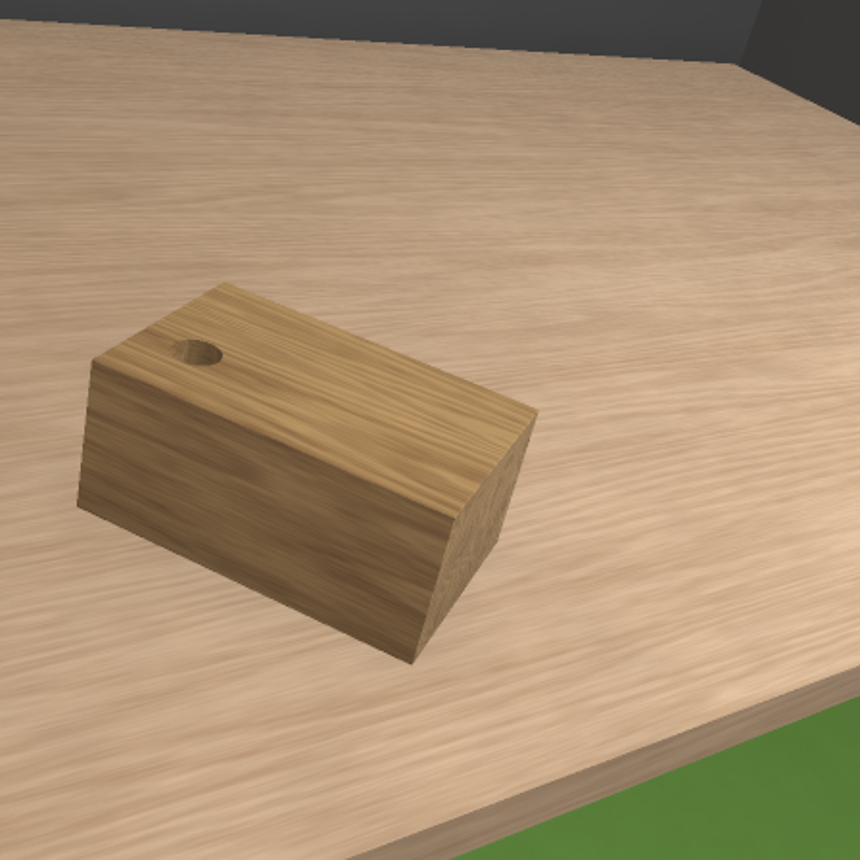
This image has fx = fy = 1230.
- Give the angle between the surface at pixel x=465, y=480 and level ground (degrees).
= 1
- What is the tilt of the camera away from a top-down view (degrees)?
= 59
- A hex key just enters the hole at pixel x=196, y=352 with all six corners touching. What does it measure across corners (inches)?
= 1
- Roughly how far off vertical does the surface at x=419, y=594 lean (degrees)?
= 1
